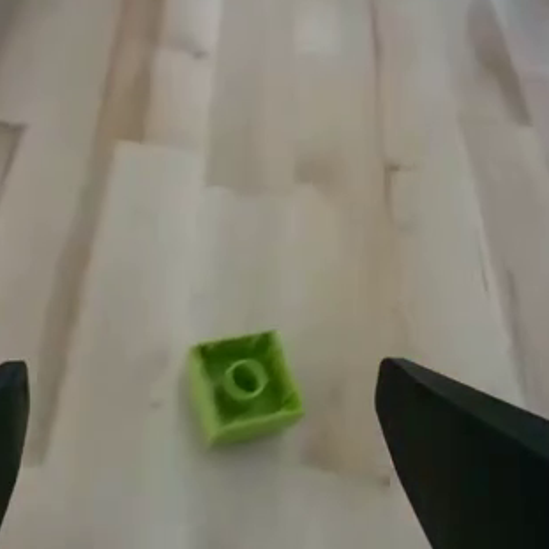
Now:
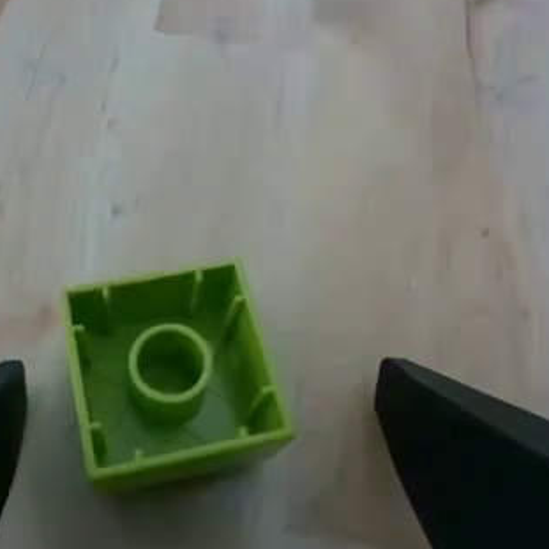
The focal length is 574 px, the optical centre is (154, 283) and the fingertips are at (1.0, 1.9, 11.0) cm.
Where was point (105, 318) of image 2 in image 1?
[209, 359]
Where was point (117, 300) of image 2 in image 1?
[216, 350]
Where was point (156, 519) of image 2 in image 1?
[234, 459]
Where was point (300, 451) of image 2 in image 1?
[306, 422]
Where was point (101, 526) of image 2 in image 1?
[204, 466]
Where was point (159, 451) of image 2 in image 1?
[244, 419]
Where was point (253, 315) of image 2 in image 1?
[282, 356]
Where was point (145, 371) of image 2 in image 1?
[229, 384]
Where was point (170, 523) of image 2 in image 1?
[238, 462]
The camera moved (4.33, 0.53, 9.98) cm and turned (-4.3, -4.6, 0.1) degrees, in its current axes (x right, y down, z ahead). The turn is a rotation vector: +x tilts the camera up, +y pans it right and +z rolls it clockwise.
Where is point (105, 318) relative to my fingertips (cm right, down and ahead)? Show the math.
Match in image 1: (209, 359)
Lens distortion: small
Without the rotation = (209, 359) rotated by (4.3, 4.6, -0.1) degrees = (256, 316)
Shift in x = 256 - 105 = 151 px
Pixels from centre = 256 - 154 = 102 px
Depth = (focal length * move right - pixels from centre * move ahead) / shift = (574 * 4.33 - 102 * 9.98) / 151 = (2485.42 - 1017.96) / 151 = 1467.46 / 151 = 9.7 cm
Right of the camera = (x - centre x) * depth / focal length = (105 - 154) * 9.7 / 574 = -0.8 cm
Down from the camera = (y - centre y) * depth / focal length = (318 - 283) * 9.7 / 574 = 0.6 cm
Offset = (right, down, depth) - fingertips = (-0.8, 0.6, 9.7) - (1.0, 1.9, 11.0) = (-1.8, -1.3, -1.3) cm
Between the fingers? maybe
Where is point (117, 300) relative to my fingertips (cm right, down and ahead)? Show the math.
Match in image 1: (216, 350)
Lens distortion: small
Without the rotation = (216, 350) rotated by (4.3, 4.6, -0.1) degrees = (263, 307)
Shift in x = 263 - 117 = 146 px
Pixels from centre = 263 - 154 = 109 px
Depth = (focal length * move right - pixels from centre * move ahead) / shift = (574 * 4.33 - 109 * 9.98) / 146 = (2485.42 - 1087.82) / 146 = 1397.6 / 146 = 9.6 cm
Right of the camera = (x - centre x) * depth / focal length = (117 - 154) * 9.6 / 574 = -0.6 cm
Down from the camera = (y - centre y) * depth / focal length = (300 - 283) * 9.6 / 574 = 0.3 cm
Offset = (right, down, depth) - fingertips = (-0.6, 0.3, 9.6) - (1.0, 1.9, 11.0) = (-1.6, -1.6, -1.4) cm
Between the fingers? no
